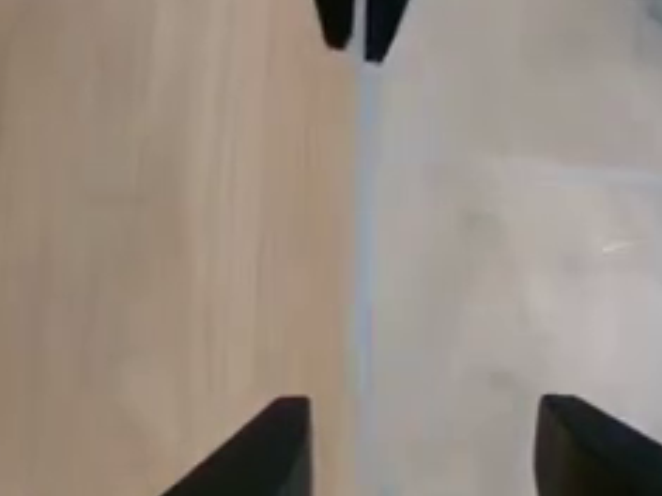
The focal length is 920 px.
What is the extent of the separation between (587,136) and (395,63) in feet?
0.374

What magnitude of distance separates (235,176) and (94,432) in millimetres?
105

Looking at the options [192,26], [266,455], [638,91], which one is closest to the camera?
[266,455]

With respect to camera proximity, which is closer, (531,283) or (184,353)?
(184,353)

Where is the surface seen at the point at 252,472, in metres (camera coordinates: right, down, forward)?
(-0.007, 0.020, 0.082)

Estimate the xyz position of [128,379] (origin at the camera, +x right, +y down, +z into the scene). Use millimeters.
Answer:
(-62, 40, 278)

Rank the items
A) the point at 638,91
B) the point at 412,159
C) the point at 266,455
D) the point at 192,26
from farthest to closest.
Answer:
1. the point at 638,91
2. the point at 412,159
3. the point at 192,26
4. the point at 266,455

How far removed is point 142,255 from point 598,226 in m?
0.227

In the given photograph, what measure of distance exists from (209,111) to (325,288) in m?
0.076

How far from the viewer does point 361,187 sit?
14.04 inches

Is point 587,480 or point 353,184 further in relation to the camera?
point 353,184

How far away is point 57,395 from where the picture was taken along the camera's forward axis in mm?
265

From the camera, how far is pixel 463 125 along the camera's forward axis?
40.0 centimetres

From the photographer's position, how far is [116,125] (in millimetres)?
308

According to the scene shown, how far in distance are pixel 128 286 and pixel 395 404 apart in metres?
0.105

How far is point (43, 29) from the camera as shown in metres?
0.306

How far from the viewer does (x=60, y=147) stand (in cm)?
29.4

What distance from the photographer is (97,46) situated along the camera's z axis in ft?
1.035

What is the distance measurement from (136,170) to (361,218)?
0.090 m

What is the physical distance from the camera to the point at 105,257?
0.289m

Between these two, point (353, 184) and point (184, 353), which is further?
point (353, 184)

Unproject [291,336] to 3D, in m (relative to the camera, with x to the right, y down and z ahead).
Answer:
(-0.014, 0.031, 0.316)

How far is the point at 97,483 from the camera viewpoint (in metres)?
0.263
